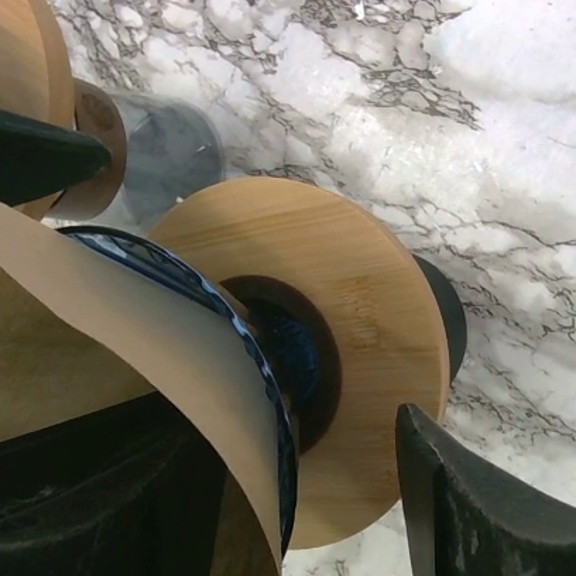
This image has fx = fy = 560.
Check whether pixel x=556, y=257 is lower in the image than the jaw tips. no
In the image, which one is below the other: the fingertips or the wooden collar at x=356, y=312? the fingertips
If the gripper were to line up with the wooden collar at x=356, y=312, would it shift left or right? right
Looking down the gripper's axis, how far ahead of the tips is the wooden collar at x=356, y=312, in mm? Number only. 29
